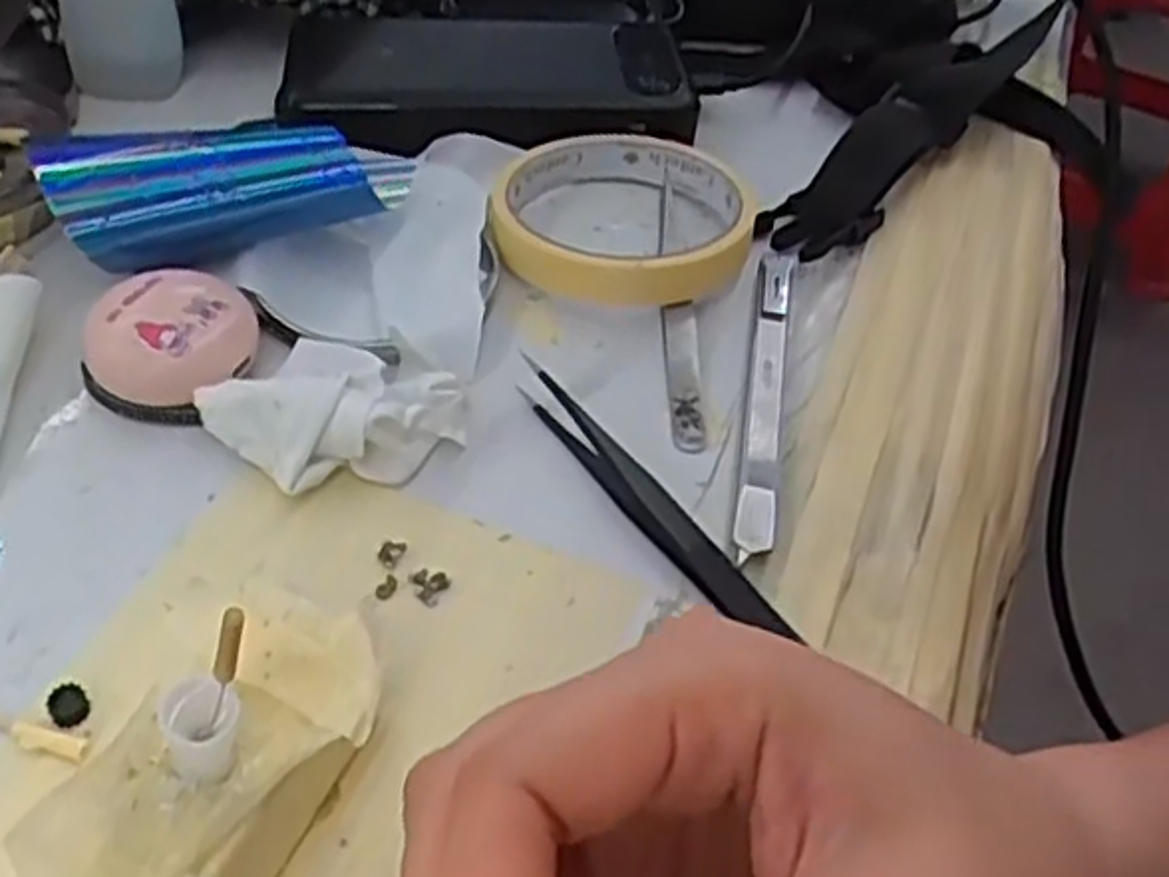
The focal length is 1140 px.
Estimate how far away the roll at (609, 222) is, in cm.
39.1
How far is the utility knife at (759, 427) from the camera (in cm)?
34.0
